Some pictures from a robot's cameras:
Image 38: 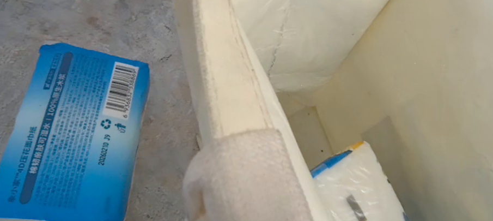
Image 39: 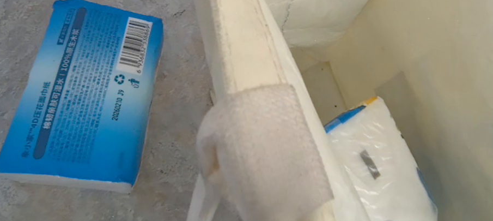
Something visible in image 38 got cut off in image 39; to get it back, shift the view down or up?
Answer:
Up.
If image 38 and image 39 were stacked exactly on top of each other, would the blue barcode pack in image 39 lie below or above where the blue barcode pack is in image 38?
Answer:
Above.
